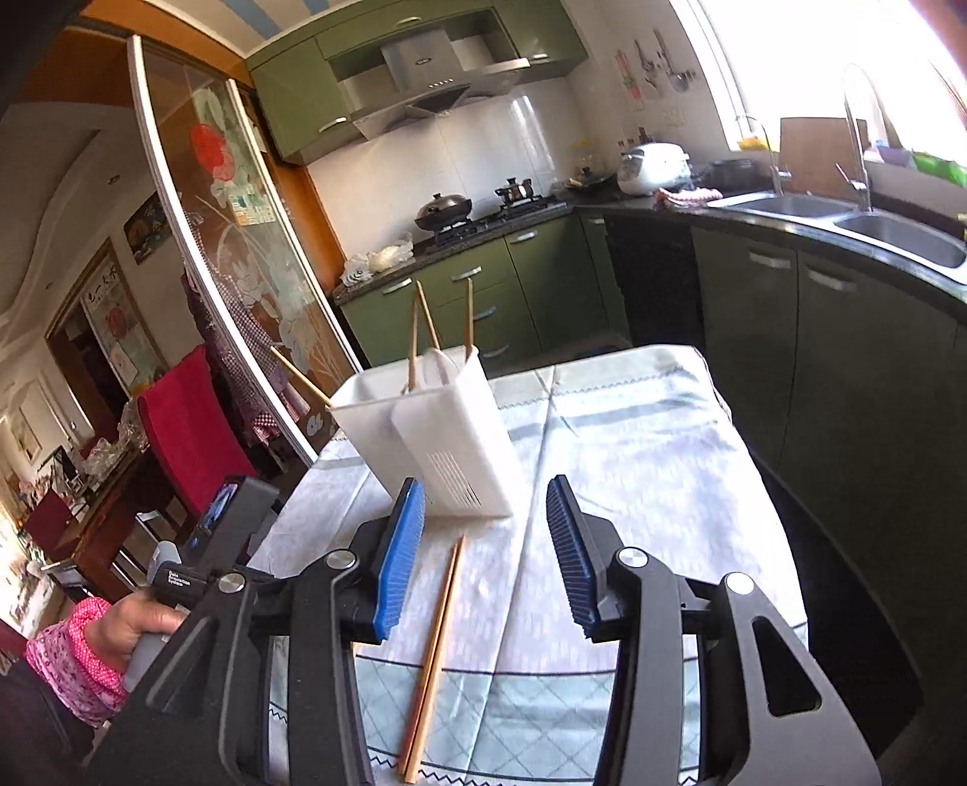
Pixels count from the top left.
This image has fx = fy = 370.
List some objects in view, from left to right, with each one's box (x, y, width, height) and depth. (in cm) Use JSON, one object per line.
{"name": "red chair", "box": [138, 345, 120, 174], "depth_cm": 87.6}
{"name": "black cooking pot", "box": [415, 193, 58, 39], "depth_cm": 172.6}
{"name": "gas stove", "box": [428, 196, 132, 55], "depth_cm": 184.5}
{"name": "black cooking pot", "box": [495, 178, 40, 29], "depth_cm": 179.0}
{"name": "white rice cooker", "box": [617, 143, 73, 53], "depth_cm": 116.4}
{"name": "black cooking pot", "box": [702, 158, 60, 35], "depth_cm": 92.7}

